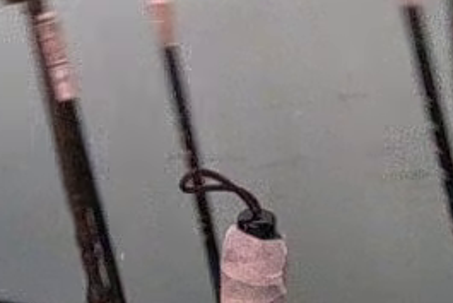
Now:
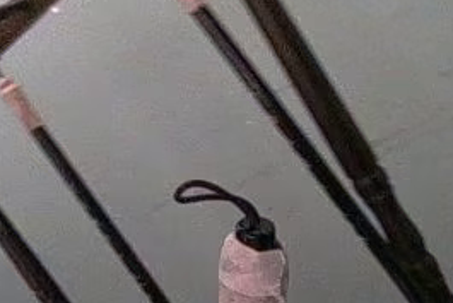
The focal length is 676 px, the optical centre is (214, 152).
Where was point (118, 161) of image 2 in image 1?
[153, 102]
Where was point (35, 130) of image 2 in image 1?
[167, 49]
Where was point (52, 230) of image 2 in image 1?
[49, 140]
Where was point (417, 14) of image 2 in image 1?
out of view
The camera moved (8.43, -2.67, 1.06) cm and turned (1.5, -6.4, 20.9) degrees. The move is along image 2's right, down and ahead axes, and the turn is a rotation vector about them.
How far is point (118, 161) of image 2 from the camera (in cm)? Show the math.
Match in image 1: (153, 102)
Lens distortion: small
Without the rotation = (153, 102) rotated by (-1.5, 6.4, -20.9) degrees = (217, 131)
Disparity in x = 217 − 118 = 99 px
Pixels from centre = 217 − 214 = 3 px
Depth = (focal length × move right − pixels from centre × move ahead) ÷ disparity = (676 × 8.43 − 3 × 1.06) ÷ 99 = (5698.68 − 3.18) ÷ 99 = 5695.5 ÷ 99 = 57.5 cm
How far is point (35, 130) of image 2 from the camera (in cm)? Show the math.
Match in image 1: (167, 49)
Lens distortion: small
Without the rotation = (167, 49) rotated by (-1.5, 6.4, -20.9) degrees = (211, 77)
Disparity in x = 211 − 35 = 176 px
Pixels from centre = 211 − 214 = -3 px
Depth = (focal length × move right − pixels from centre × move ahead) ÷ disparity = (676 × 8.43 − (-3) × 1.06) ÷ 176 = (5698.68 − (-3.18)) ÷ 176 = 5701.86 ÷ 176 = 32.4 cm
